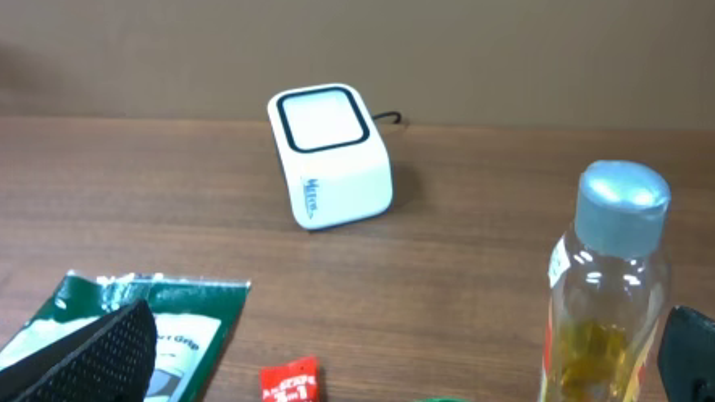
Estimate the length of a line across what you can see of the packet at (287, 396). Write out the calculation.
True span ≈ 3.1 cm
Opposite edges: (262, 400), (318, 393)
Span in the image = √((318 − 262)² + (400 − 393)²) = 56 px
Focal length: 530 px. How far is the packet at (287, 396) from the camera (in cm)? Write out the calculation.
Distance from the camera = focal length × true span / span in the image = 530 × 3.1 / 56 = 29.3 cm
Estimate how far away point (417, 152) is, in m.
0.57
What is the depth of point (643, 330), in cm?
19.5
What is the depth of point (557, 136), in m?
0.60
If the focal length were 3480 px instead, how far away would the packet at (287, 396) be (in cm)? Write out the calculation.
Distance from the camera = focal length × true span / span in the image = 3480 × 3.1 / 56 = 192.6 cm
